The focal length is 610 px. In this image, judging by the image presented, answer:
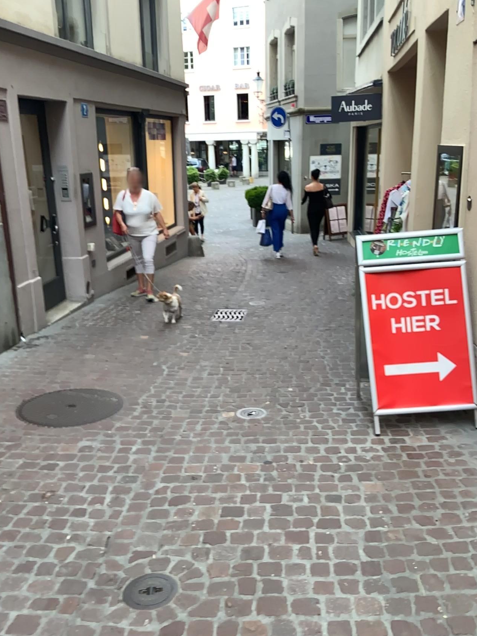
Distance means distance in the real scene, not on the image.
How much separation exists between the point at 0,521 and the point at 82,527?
40cm

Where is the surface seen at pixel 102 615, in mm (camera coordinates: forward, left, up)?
(2199, 494, -1081)

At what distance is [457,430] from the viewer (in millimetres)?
3585

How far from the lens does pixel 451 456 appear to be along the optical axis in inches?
128

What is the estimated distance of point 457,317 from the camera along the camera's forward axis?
12.0ft

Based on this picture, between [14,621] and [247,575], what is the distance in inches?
34.1

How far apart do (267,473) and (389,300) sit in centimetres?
131

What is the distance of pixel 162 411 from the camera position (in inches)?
163

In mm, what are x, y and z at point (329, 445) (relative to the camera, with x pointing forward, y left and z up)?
(3501, -528, -737)

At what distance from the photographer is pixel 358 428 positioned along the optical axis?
148 inches

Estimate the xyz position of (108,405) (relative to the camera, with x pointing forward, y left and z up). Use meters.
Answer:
(4.25, 0.91, -0.61)

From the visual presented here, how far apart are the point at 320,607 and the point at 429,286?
2138mm

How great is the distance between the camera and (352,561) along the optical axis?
240cm

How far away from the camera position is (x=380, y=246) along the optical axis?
3.73m

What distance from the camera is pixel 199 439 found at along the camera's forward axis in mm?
3671

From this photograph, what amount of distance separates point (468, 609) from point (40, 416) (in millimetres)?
2908

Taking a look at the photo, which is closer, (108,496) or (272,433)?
(108,496)

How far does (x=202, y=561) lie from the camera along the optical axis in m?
2.48

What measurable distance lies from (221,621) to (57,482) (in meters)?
1.40
